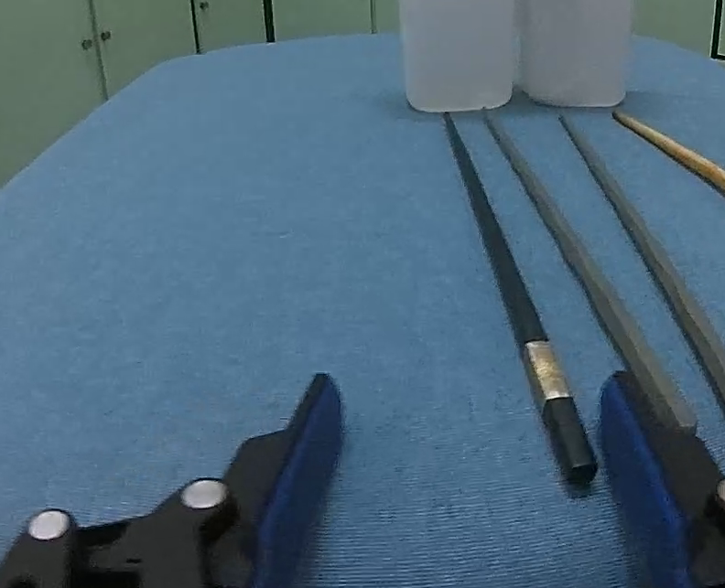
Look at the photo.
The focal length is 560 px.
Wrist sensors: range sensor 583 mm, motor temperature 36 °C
need distance the point located at (x=517, y=294) to the blue tablecloth located at (x=151, y=257) Answer: Approximately 13.7 cm
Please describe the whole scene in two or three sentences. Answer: Several thin sticks lie side by side on a surface covered with blue cloth, with whitish containers standing at their far ends. Pale green cabinets are in the background. Parts of a black and blue gripper show at the bottom of the photo.
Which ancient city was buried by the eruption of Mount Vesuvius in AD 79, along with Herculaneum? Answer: Pompeii
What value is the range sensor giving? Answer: The range sensor is giving 583 mm.
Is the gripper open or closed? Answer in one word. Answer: Open
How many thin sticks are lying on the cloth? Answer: There are four thin sticks lying on the cloth.
Compute the norm of the vector from pixel (x=44, y=15) to pixel (x=234, y=283). Answer: Approximately 146.9 cm
